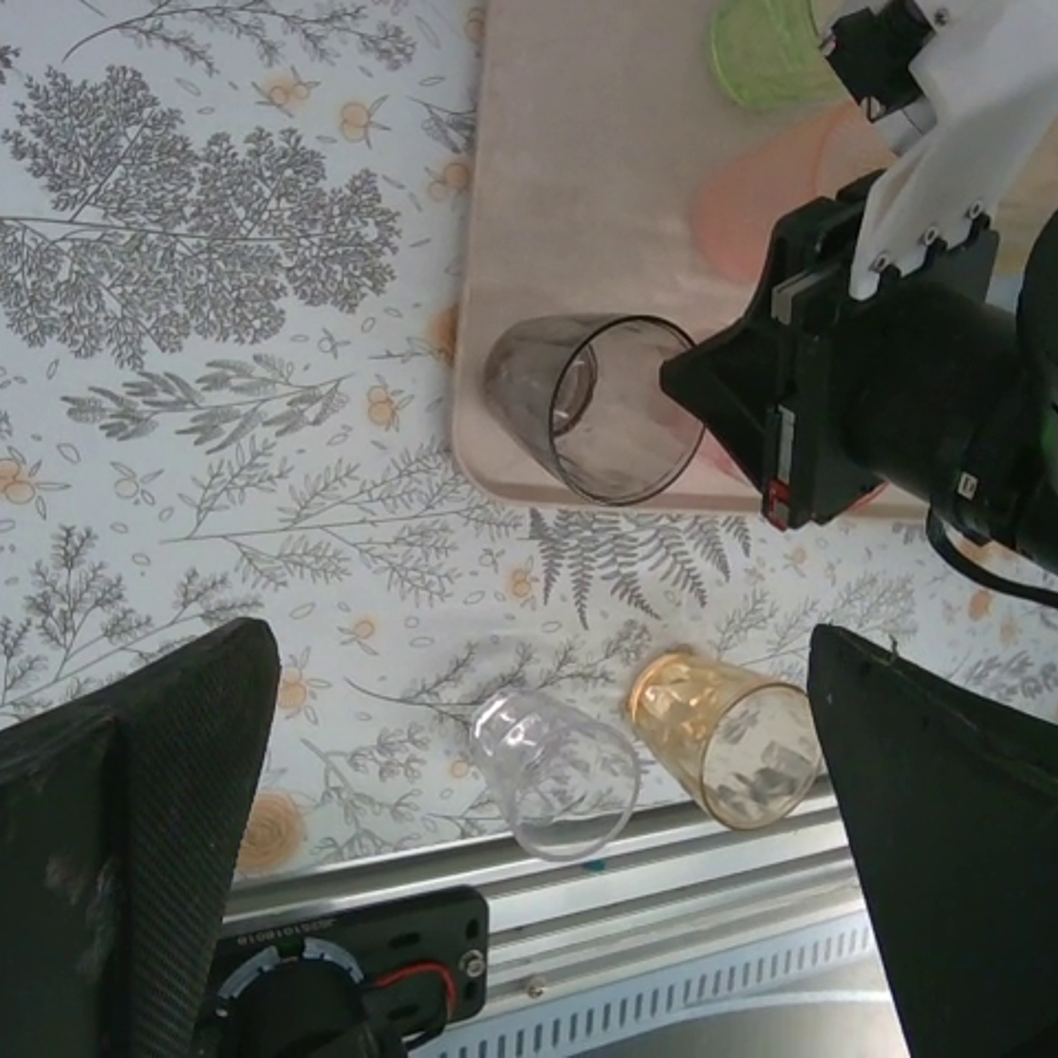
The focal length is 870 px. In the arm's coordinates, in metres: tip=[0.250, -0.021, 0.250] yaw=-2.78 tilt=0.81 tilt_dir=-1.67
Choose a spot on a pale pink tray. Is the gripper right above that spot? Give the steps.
Pale pink tray: pixel (607, 120)
Where the gripper would land: (304, 492)
Gap right in the picture ≈ 0.142 m
Gap up in the picture ≈ 0.164 m
Picture right, in the arm's axes = (cos(yaw), sin(yaw)) = (cos(-2.78), sin(-2.78)) = (-0.935, -0.354)
Picture up, in the arm's axes = (-sin(yaw), cos(yaw)) = (0.354, -0.935)
Move = gap right × picture right + gap up × picture up = 0.142 × (-0.935, -0.354) + 0.164 × (0.354, -0.935) = (-0.075, -0.204) m
Goal = tip + move = (0.250, -0.021) + (-0.075, -0.204) = (0.175, -0.225) m
Distance to move = √((-0.075)² + (-0.204)²) = 0.217 m
Lined up (within 0.02 m)? 0.217 ≥ 0.02, so no
